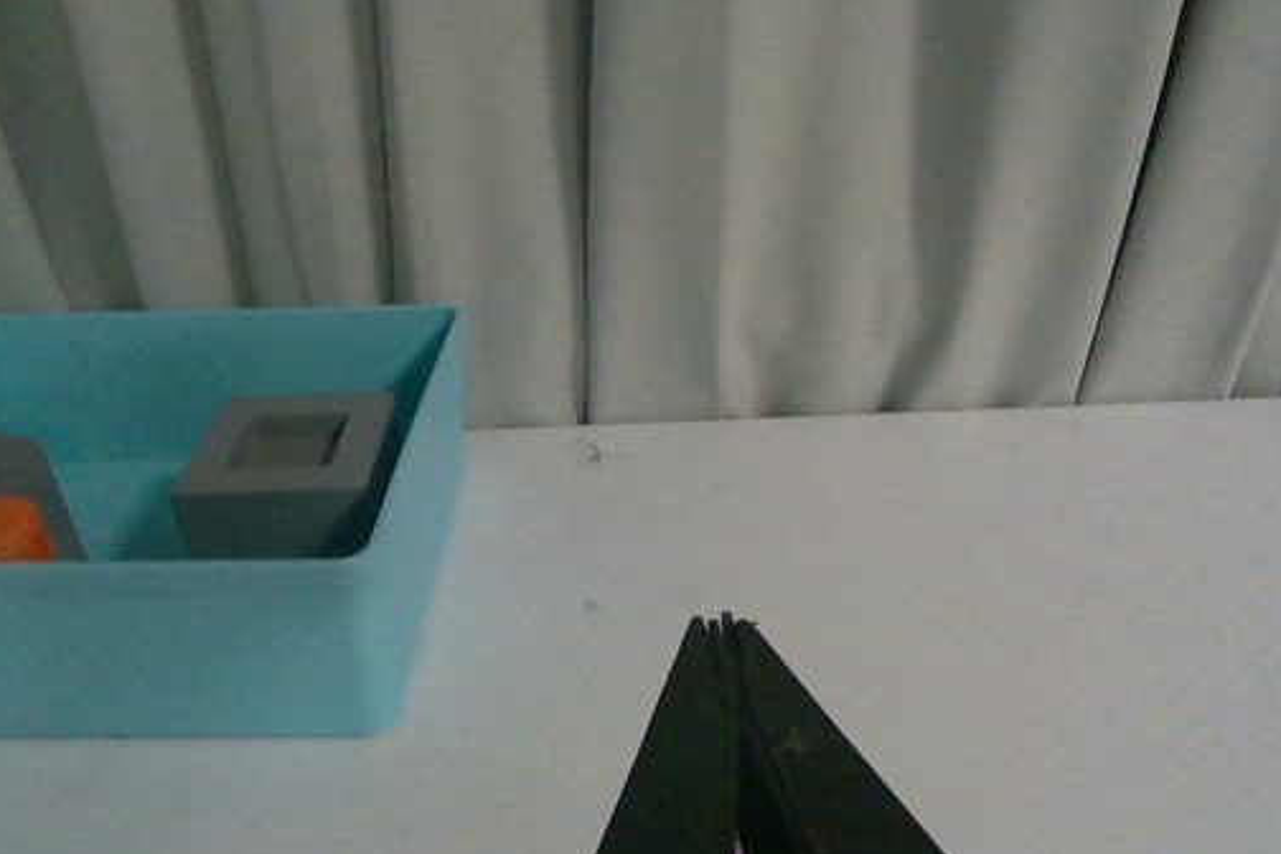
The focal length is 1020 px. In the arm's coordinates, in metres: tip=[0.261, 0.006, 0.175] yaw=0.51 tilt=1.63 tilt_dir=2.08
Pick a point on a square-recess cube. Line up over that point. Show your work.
Square-recess cube: pixel (283, 479)
Going straight down, the gripper lands: below the picture
Offset right in the picture ≈ -0.161 m
Offset up in the picture ≈ 0.324 m
Picture right, in the arm's axes = (cos(yaw), sin(yaw)) = (cos(0.51), sin(0.51)) = (0.873, 0.488)
Picture up, in the arm's axes = (-sin(yaw), cos(yaw)) = (-0.488, 0.873)
Move = offset right × picture right + offset up × picture up = -0.161 × (0.873, 0.488) + 0.324 × (-0.488, 0.873) = (-0.299, 0.204) m
New position = tip + move = (0.261, 0.006) + (-0.299, 0.204) = (-0.038, 0.210) m
Distance to move = √((-0.299)² + 0.204²) = 0.362 m
Lined up already (within 0.02 m)? 0.362 ≥ 0.02, so no
